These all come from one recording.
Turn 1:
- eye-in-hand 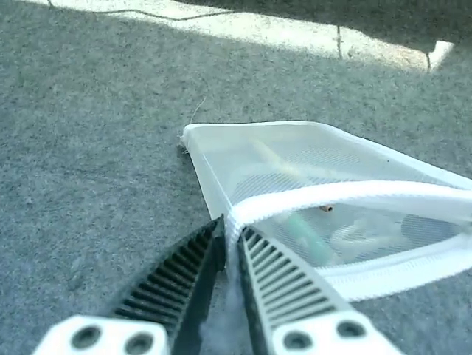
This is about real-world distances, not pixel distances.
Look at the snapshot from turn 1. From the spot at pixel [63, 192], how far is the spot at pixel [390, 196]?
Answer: 0.283 m
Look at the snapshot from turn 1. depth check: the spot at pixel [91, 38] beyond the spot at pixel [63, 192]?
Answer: yep
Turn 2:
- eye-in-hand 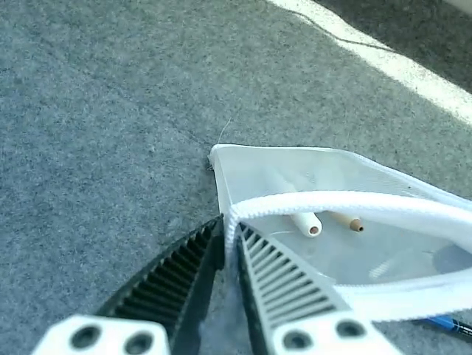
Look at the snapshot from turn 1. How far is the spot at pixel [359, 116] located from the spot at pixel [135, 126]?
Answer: 0.230 m
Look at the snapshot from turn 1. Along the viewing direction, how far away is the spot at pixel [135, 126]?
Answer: 0.333 m
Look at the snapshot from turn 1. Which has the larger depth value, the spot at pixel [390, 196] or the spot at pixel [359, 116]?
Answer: the spot at pixel [359, 116]
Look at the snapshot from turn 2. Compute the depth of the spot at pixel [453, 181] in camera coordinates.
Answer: 0.336 m
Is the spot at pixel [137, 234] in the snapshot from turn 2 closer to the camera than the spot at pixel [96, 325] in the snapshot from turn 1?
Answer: nope
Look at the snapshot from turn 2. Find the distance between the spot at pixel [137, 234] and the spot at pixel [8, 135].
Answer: 0.159 m
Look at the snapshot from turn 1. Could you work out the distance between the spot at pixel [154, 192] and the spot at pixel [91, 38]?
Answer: 0.190 m
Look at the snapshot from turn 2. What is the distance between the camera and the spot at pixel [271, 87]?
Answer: 0.354 m
